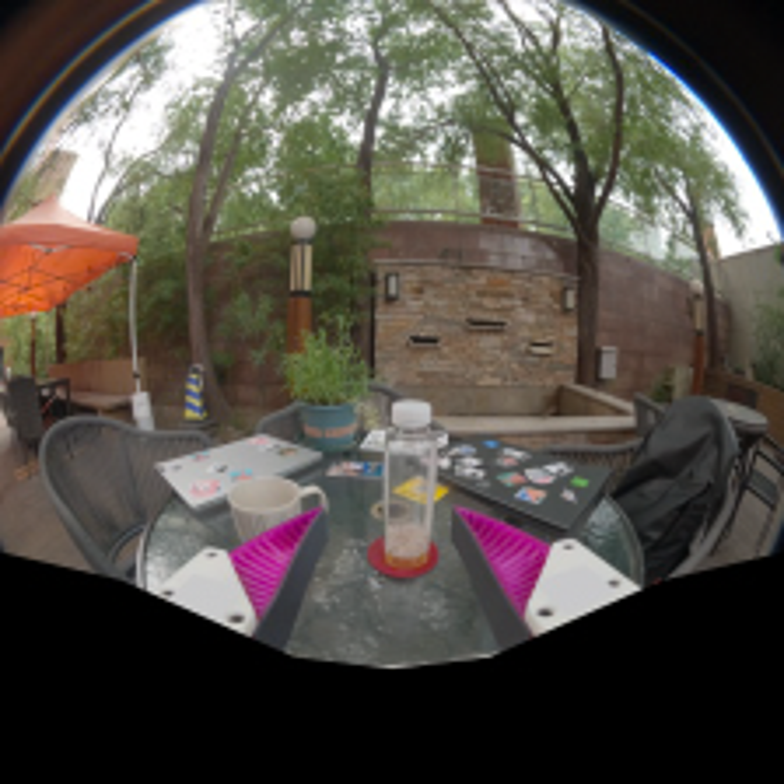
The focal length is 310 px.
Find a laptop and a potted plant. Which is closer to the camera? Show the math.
Laptop: at (201, 481), depth ≈ 44.5 cm
Potted plant: at (327, 376), depth ≈ 67.2 cm
Compare the depths: 44.5 < 67.2
Closer to the camera: laptop
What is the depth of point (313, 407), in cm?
65.3
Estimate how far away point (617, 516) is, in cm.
37.4
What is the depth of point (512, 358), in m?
3.17
